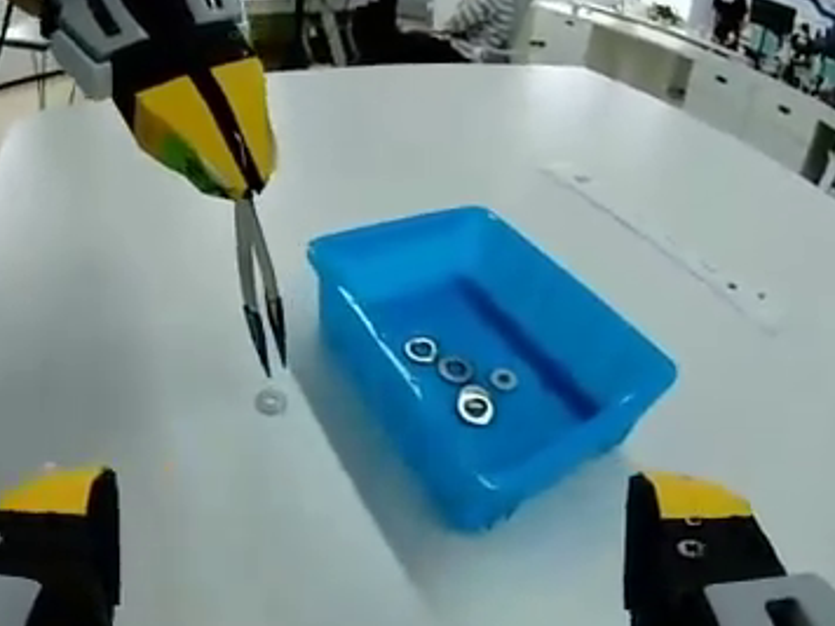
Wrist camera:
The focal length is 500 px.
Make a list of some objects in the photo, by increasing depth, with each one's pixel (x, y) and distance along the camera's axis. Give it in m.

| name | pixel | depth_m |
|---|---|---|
| metal washer | [270, 402] | 0.238 |
| metal washer | [472, 404] | 0.240 |
| metal washer | [456, 371] | 0.261 |
| blue plastic tray | [467, 280] | 0.324 |
| white power strip | [756, 303] | 0.333 |
| white cabinet | [782, 120] | 1.703 |
| white cabinet | [718, 92] | 1.979 |
| white cabinet | [554, 38] | 3.002 |

